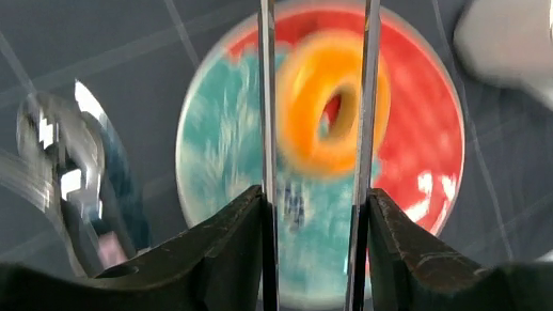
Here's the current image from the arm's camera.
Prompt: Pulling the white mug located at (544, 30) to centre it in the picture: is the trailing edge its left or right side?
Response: right

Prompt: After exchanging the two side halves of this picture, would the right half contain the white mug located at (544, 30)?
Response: no

